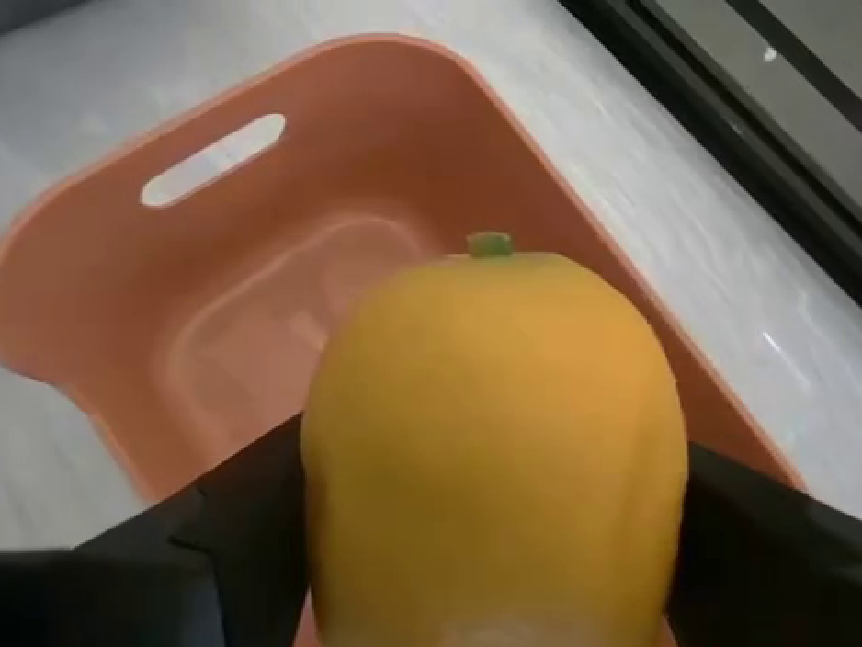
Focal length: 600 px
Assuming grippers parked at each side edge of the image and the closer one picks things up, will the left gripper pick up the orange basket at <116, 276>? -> yes
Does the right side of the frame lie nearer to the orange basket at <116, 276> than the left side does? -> no
